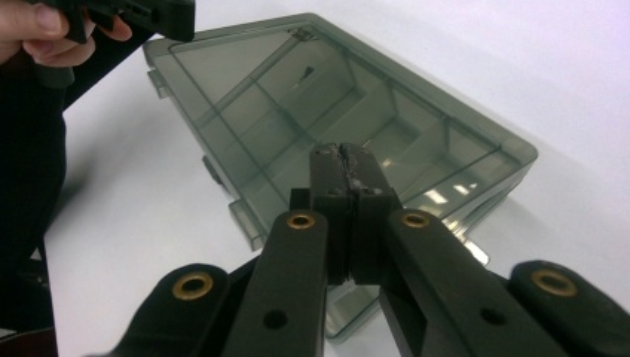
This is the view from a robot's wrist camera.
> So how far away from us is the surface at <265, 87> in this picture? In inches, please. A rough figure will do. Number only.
10
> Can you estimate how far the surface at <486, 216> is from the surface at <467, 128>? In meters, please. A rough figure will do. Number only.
0.06
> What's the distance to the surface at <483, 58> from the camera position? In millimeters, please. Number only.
239
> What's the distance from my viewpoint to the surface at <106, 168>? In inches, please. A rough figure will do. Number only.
14
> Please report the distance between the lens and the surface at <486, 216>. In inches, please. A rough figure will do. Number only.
8
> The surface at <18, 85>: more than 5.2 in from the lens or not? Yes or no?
Yes
